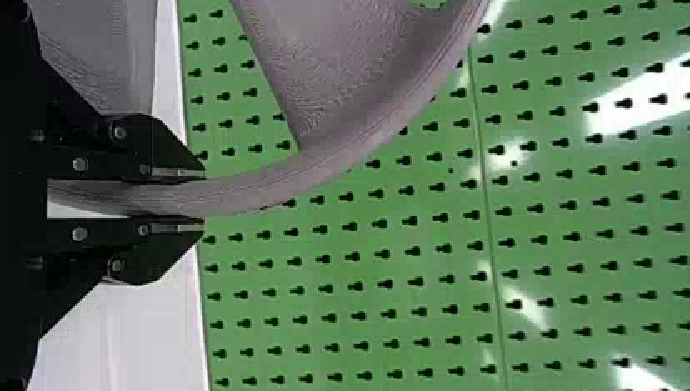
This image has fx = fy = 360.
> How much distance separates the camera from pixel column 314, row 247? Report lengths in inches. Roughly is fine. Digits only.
24
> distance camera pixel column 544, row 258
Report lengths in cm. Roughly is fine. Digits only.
56
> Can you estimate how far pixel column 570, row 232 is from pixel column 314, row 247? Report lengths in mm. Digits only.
412
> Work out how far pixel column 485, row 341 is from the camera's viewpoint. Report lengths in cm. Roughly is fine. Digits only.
57
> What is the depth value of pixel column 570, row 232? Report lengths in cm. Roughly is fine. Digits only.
56
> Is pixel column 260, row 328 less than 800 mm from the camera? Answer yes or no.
yes
